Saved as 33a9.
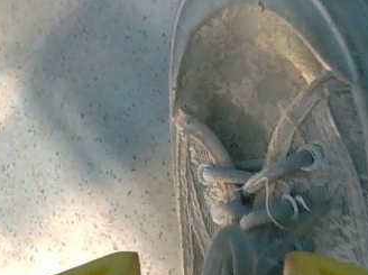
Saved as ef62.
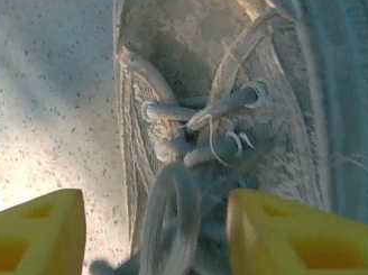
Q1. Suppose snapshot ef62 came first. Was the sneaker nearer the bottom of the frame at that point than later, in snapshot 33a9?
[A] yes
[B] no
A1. [B] no

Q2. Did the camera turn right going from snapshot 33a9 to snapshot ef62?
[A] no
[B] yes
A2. [B] yes

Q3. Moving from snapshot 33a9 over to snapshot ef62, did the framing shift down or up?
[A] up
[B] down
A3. [B] down

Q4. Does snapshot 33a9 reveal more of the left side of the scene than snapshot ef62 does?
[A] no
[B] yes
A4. [B] yes

